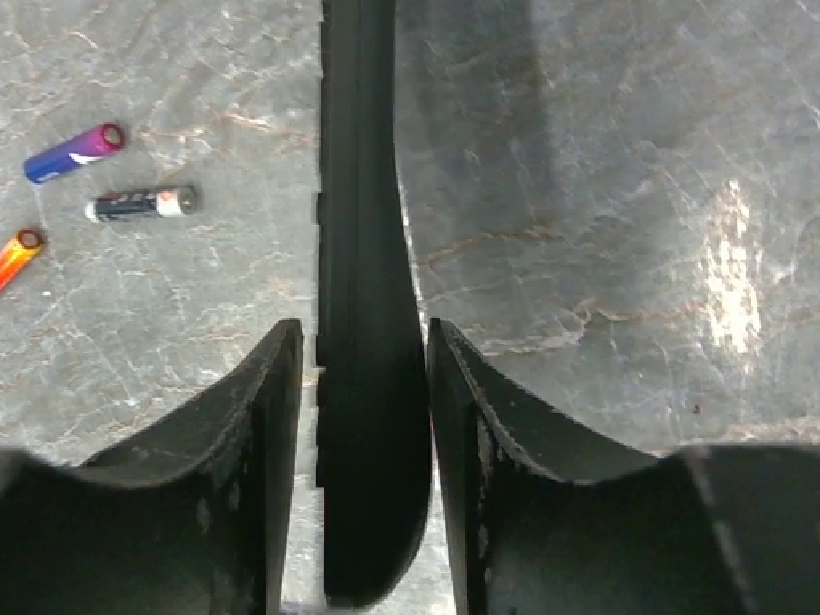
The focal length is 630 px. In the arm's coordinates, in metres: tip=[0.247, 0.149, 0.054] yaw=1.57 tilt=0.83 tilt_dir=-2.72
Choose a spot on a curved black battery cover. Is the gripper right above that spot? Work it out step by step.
Curved black battery cover: at (373, 471)
Going straight down, the gripper lands at: (363, 336)
Offset right in the image ≈ 0.011 m
Offset up in the image ≈ -0.023 m
Image right, in the arm's axes = (cos(yaw), sin(yaw)) = (cos(1.57), sin(1.57)) = (0.001, 1.000)
Image up, in the arm's axes = (-sin(yaw), cos(yaw)) = (-1.000, 0.001)
Move = offset right × image right + offset up × image up = 0.011 × (0.001, 1.000) + (-0.023) × (-1.000, 0.001) = (0.023, 0.011) m
New position = tip + move = (0.247, 0.149) + (0.023, 0.011) = (0.270, 0.160) m
Distance to move = √(0.023² + 0.011²) = 0.025 m
Lined up (within 0.02 m)? 0.025 ≥ 0.02, so no
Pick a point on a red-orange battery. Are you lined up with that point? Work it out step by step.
Red-orange battery: at (24, 246)
Going straight down, the gripper lands at: (363, 336)
Offset right in the image ≈ -0.159 m
Offset up in the image ≈ 0.011 m
Image right, in the arm's axes = (cos(yaw), sin(yaw)) = (cos(1.57), sin(1.57)) = (0.001, 1.000)
Image up, in the arm's axes = (-sin(yaw), cos(yaw)) = (-1.000, 0.001)
Move = offset right × image right + offset up × image up = -0.159 × (0.001, 1.000) + 0.011 × (-1.000, 0.001) = (-0.011, -0.159) m
New position = tip + move = (0.247, 0.149) + (-0.011, -0.159) = (0.236, -0.010) m
Distance to move = √((-0.011)² + (-0.159)²) = 0.159 m
Lined up (within 0.02 m)? 0.159 ≥ 0.02, so no
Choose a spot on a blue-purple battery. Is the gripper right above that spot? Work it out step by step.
Blue-purple battery: at (103, 138)
Going straight down, the gripper lands at: (363, 336)
Offset right in the image ≈ -0.111 m
Offset up in the image ≈ 0.050 m
Image right, in the arm's axes = (cos(yaw), sin(yaw)) = (cos(1.57), sin(1.57)) = (0.001, 1.000)
Image up, in the arm's axes = (-sin(yaw), cos(yaw)) = (-1.000, 0.001)
Move = offset right × image right + offset up × image up = -0.111 × (0.001, 1.000) + 0.050 × (-1.000, 0.001) = (-0.050, -0.111) m
New position = tip + move = (0.247, 0.149) + (-0.050, -0.111) = (0.197, 0.038) m
Distance to move = √((-0.050)² + (-0.111)²) = 0.122 m
Lined up (within 0.02 m)? 0.122 ≥ 0.02, so no
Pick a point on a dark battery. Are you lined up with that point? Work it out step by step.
Dark battery: at (153, 203)
Going straight down, the gripper lands at: (363, 336)
Offset right in the image ≈ -0.092 m
Offset up in the image ≈ 0.028 m
Image right, in the arm's axes = (cos(yaw), sin(yaw)) = (cos(1.57), sin(1.57)) = (0.001, 1.000)
Image up, in the arm's axes = (-sin(yaw), cos(yaw)) = (-1.000, 0.001)
Move = offset right × image right + offset up × image up = -0.092 × (0.001, 1.000) + 0.028 × (-1.000, 0.001) = (-0.028, -0.092) m
New position = tip + move = (0.247, 0.149) + (-0.028, -0.092) = (0.219, 0.057) m
Distance to move = √((-0.028)² + (-0.092)²) = 0.096 m
Lined up (within 0.02 m)? 0.096 ≥ 0.02, so no
